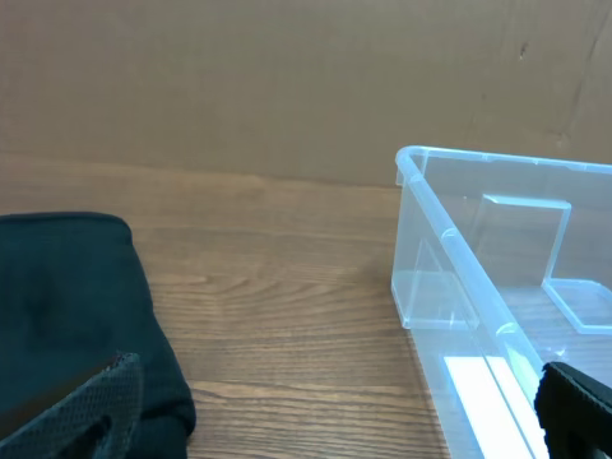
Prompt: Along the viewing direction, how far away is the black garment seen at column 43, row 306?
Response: about 260 mm

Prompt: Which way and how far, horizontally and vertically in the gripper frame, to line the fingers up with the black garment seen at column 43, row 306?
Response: left by 186 mm, then down by 85 mm

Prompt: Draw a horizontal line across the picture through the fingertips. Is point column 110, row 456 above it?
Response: no

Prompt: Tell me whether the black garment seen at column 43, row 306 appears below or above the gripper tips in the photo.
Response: above

